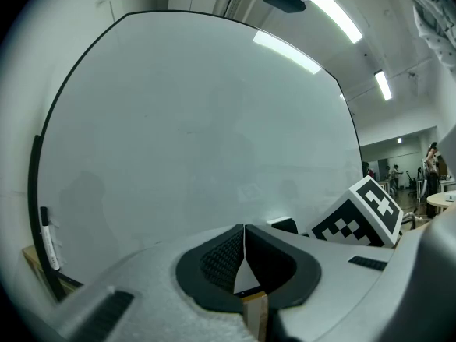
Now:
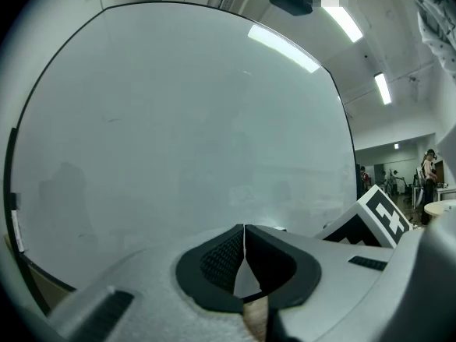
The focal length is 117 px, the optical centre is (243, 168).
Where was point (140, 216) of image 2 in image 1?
[222, 212]
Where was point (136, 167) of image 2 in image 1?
[217, 172]
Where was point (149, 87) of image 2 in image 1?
[214, 103]
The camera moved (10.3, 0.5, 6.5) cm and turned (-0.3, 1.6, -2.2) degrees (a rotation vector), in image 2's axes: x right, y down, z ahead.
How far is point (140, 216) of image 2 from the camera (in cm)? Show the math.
Match in image 1: (222, 212)
Lens distortion: too large to triangulate
Estimated depth: about 13.0 cm
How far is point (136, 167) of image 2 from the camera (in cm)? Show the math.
Match in image 1: (217, 172)
Lens distortion: too large to triangulate
Estimated depth: about 13.4 cm
